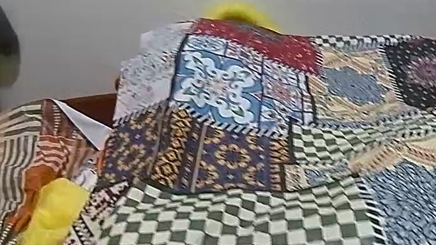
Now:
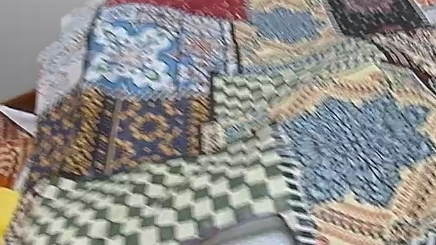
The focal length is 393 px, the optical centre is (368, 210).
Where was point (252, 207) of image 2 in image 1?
[342, 243]
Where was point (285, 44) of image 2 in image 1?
[354, 104]
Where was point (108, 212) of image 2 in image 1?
[204, 225]
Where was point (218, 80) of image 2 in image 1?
[296, 127]
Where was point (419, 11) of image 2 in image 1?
out of view
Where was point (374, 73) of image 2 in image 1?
out of view
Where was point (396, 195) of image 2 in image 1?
out of view
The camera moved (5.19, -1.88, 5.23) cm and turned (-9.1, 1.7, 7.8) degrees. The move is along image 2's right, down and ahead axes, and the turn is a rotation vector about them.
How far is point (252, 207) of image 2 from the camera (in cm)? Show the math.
Same point in image 1: (342, 243)
Lens distortion: small
Without the rotation = (342, 243) rotated by (9.1, -1.7, -7.8) degrees = (331, 185)
Parallax in x = 331 − 252 = 79 px
Pixels from centre = 331 − 368 = -37 px
Depth = (focal length × move right − pixels from centre × move ahead) / parallax = (393 × 5.19 − (-37) × 5.23) / 79 = (2039.67 − (-193.51)) / 79 = 2233.18 / 79 = 28.3 cm
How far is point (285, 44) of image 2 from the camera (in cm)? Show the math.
Same point in image 1: (354, 104)
Lens distortion: too large to triangulate
Depth by eye ≈ 54.7 cm
